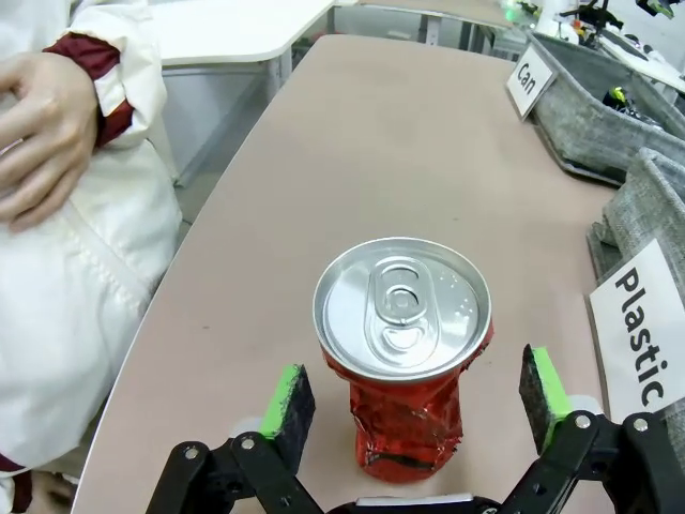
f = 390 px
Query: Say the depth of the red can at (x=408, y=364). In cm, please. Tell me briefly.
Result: Roughly 9.6 centimeters.
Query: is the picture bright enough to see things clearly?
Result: yes, it's brightly lit and most things are easy to make out.
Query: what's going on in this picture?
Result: a gripper is reaching toward a crushed red can on a table, with labeled gray bins on the right and a person in white clothes on the left.
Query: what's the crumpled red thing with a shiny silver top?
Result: it's a crushed drink can.
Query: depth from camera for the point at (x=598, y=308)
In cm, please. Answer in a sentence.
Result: It's 23.8 centimeters away.
